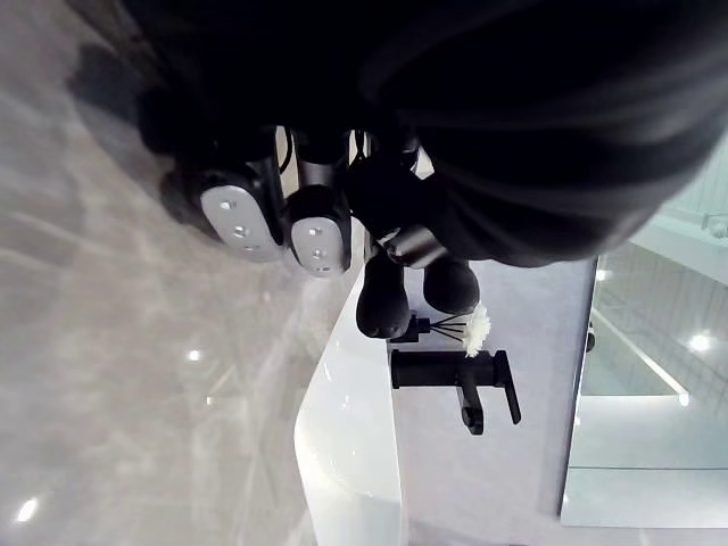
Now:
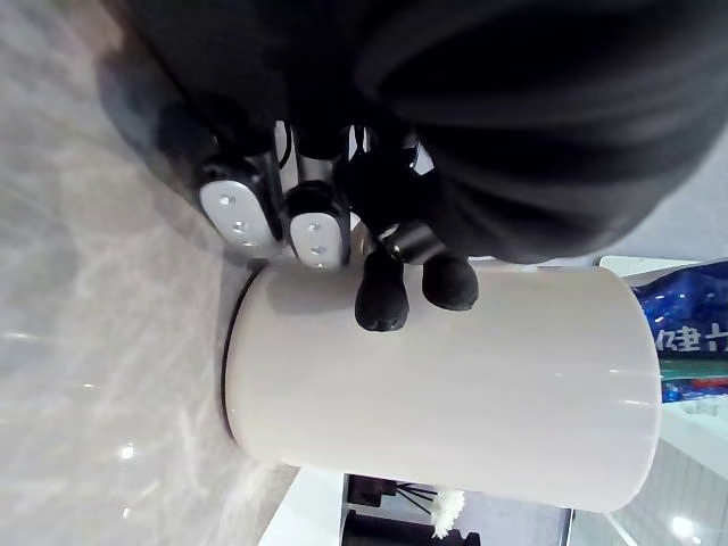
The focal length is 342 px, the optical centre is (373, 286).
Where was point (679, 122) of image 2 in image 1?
on the gripper
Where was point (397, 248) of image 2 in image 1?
on the gripper
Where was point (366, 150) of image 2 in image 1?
on the gripper
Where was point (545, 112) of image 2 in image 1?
on the gripper
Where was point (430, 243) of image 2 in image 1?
on the gripper
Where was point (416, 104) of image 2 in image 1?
on the gripper
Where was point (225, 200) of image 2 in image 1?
on the gripper
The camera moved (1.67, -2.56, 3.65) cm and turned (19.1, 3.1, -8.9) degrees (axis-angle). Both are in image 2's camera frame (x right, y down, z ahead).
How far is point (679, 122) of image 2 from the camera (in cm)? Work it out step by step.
In image 1: it moves with the camera, so can't triangulate
Estimated depth ≈ 4.2 cm
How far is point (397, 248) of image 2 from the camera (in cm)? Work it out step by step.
In image 1: it moves with the camera, so can't triangulate
Estimated depth ≈ 8.5 cm
